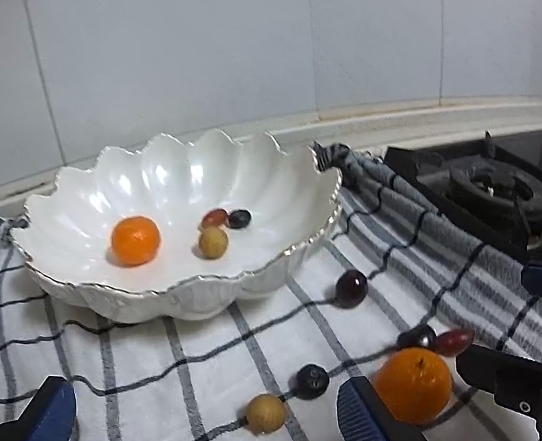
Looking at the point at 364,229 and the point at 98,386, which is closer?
the point at 98,386

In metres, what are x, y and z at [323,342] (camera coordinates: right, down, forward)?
(0.038, 0.083, 0.273)

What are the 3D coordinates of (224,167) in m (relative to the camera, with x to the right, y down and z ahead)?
(-0.052, -0.059, 0.456)

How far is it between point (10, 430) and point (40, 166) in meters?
0.424

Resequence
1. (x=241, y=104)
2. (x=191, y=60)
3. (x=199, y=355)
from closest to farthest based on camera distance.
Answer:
(x=199, y=355) < (x=191, y=60) < (x=241, y=104)

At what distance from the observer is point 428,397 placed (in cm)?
20.1

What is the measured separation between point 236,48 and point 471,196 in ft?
1.026

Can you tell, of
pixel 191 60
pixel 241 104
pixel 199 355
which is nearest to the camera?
pixel 199 355

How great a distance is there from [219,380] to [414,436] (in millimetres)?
186

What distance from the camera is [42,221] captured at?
328 millimetres

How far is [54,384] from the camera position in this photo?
3.69 inches

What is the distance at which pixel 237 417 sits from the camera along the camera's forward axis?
222 mm

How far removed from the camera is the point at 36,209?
332 millimetres

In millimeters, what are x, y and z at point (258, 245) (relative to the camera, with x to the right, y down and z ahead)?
(-11, 22, 367)

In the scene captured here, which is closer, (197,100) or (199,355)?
(199,355)

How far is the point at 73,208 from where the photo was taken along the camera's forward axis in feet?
1.219

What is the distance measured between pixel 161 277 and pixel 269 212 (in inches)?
5.14

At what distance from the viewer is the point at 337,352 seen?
26.5 centimetres

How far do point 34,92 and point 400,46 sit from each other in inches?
19.83

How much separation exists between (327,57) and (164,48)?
21.8 centimetres

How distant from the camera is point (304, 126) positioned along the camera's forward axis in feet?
1.792

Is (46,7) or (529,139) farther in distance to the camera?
(529,139)

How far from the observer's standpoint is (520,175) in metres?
0.404
